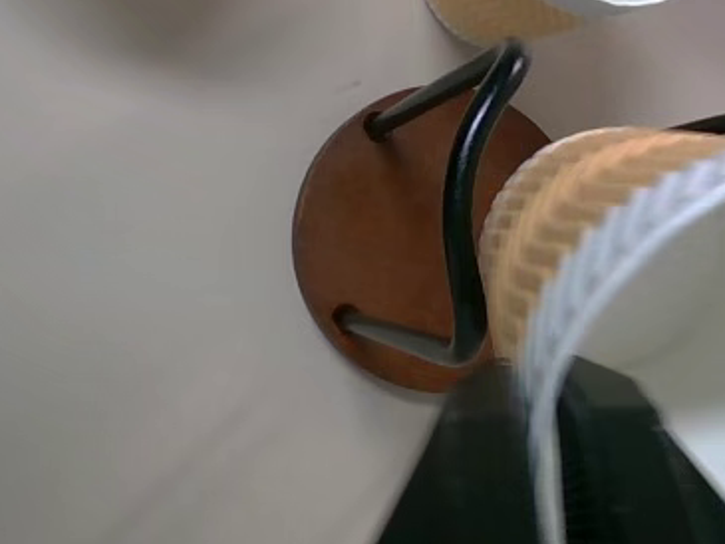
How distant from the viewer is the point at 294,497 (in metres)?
0.270

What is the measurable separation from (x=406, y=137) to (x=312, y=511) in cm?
13.3

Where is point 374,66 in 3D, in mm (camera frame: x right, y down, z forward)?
(5, -71, 273)

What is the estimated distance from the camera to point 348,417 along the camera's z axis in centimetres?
27.4

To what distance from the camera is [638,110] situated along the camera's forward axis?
301mm

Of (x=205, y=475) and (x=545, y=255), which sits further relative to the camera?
(x=205, y=475)

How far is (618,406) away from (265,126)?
0.208 m

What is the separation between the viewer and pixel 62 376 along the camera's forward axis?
0.817ft

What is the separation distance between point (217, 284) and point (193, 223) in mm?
21

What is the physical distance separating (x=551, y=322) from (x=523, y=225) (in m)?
0.037

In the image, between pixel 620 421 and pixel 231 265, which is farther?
pixel 231 265

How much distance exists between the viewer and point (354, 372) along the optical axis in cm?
27.4

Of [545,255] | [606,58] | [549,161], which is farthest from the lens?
[606,58]

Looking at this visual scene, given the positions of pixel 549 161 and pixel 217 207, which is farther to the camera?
pixel 217 207

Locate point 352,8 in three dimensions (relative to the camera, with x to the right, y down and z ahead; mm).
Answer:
(-3, -89, 270)

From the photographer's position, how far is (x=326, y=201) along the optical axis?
0.261m

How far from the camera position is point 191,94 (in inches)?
10.10

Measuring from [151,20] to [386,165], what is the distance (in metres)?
0.085

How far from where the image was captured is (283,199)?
265 millimetres

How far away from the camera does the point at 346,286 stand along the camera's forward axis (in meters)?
0.263

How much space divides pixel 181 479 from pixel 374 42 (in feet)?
0.525

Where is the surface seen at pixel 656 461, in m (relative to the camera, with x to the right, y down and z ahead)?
(0.026, 0.017, 0.067)

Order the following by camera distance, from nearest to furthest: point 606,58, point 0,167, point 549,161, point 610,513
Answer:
point 610,513, point 549,161, point 0,167, point 606,58
